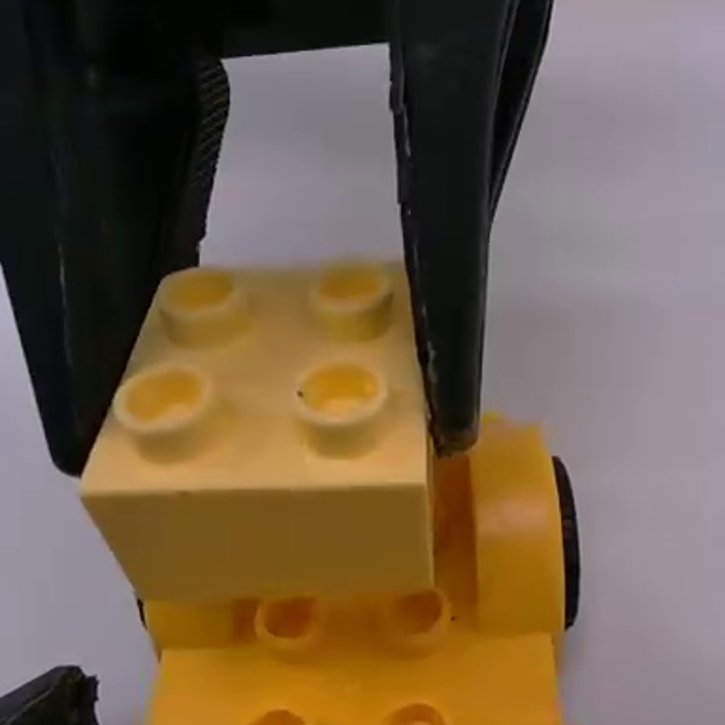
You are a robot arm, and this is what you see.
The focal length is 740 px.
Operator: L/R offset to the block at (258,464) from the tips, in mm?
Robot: For the fingers to line up with the block at (258,464), the hand should shift 18 mm to the left.
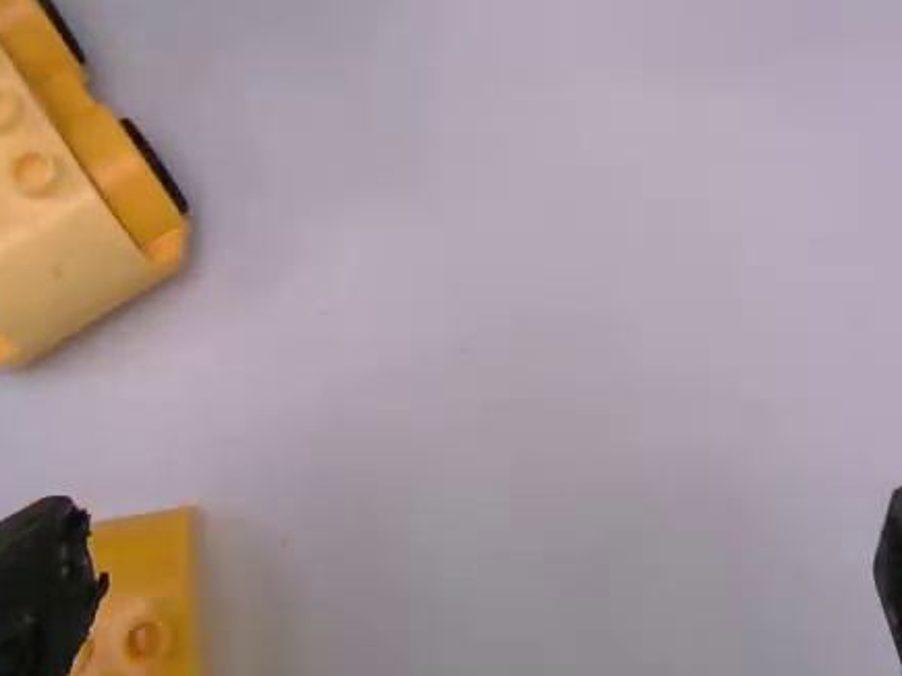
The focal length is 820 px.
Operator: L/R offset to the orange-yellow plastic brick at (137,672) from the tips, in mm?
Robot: For the fingers to line up with the orange-yellow plastic brick at (137,672), the hand should shift 68 mm to the left.
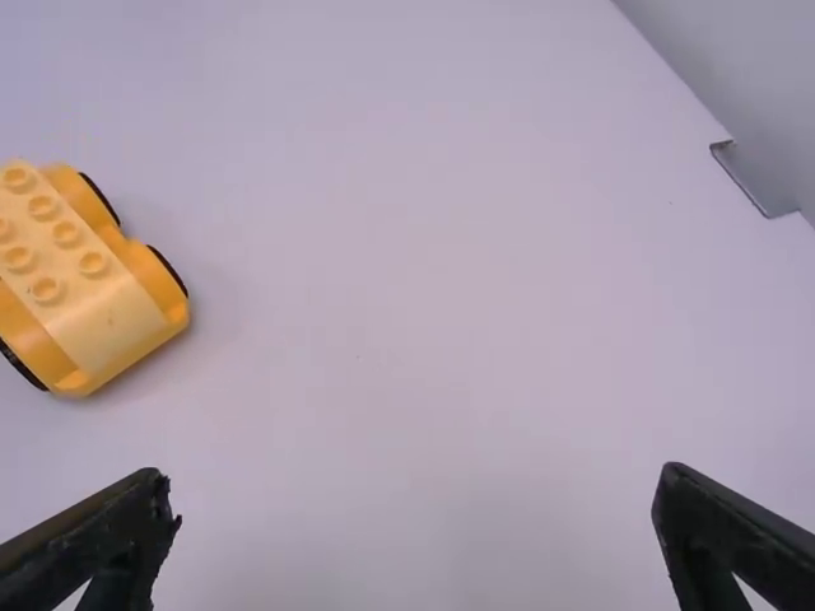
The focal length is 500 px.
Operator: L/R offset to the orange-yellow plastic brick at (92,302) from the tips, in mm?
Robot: For the fingers to line up with the orange-yellow plastic brick at (92,302), the hand should shift 108 mm to the left.
